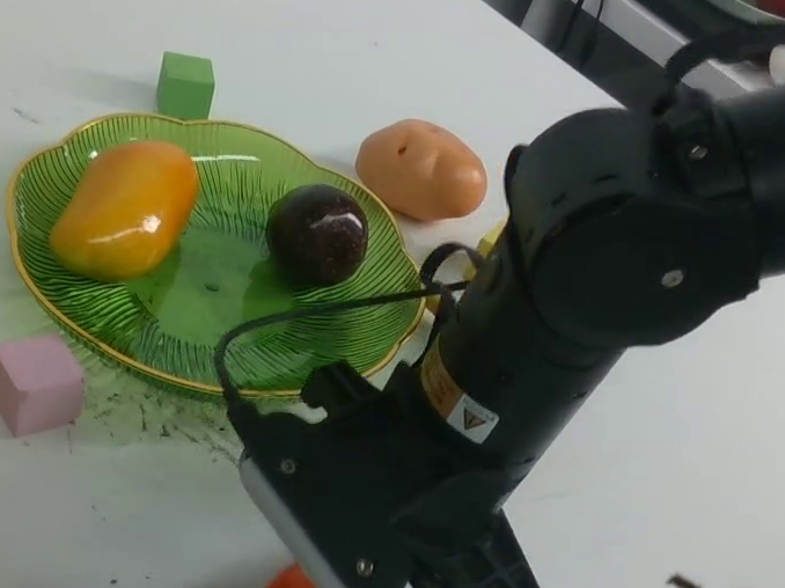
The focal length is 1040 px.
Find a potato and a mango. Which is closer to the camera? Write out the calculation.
Potato: pixel (419, 169), depth ≈ 70.7 cm
Mango: pixel (122, 223), depth ≈ 58.1 cm
Comparison: 58.1 < 70.7
Answer: mango
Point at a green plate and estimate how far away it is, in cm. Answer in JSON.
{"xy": [152, 320], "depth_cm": 59.0}
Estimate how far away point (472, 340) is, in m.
0.35
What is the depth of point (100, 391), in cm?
56.2
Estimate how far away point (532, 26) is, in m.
1.31
